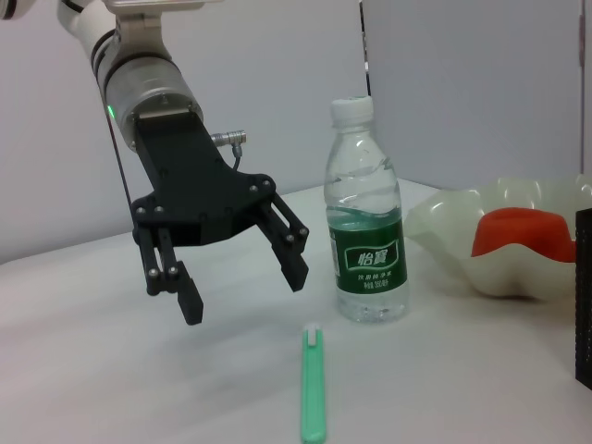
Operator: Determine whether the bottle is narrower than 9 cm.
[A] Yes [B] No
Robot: A
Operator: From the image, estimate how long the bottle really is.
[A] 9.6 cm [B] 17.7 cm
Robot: B
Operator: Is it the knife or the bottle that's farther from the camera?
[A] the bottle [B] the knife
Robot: A
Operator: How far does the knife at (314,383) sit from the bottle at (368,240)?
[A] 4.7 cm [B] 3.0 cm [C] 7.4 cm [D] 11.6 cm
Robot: D
